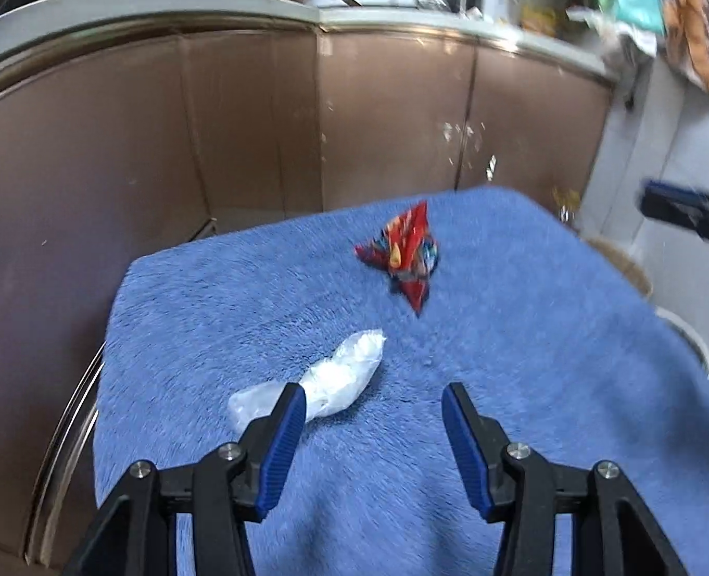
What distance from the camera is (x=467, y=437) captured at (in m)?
0.081

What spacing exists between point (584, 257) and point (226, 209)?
0.570 m

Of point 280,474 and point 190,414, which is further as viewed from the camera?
point 190,414

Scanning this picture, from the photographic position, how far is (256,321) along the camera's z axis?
0.859 ft

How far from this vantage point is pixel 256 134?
1.886 ft

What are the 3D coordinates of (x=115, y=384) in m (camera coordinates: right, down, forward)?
(-0.207, 0.078, 0.208)

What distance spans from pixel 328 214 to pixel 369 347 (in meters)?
0.225

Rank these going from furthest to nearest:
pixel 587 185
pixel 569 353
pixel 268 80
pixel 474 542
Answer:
1. pixel 587 185
2. pixel 268 80
3. pixel 569 353
4. pixel 474 542

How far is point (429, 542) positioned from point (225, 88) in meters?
0.617

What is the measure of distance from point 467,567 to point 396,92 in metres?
1.007

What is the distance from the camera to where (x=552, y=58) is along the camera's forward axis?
1.995ft

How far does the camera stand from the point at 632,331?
0.803 ft

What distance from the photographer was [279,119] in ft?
2.158

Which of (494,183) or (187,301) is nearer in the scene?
(187,301)

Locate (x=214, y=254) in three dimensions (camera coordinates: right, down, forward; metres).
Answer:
(-0.155, -0.038, 0.330)

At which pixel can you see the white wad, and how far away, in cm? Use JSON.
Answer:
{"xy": [327, 379], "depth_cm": 19.2}

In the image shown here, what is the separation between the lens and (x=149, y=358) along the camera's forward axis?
230mm

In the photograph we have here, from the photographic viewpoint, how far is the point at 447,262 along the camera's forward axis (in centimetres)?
32.0
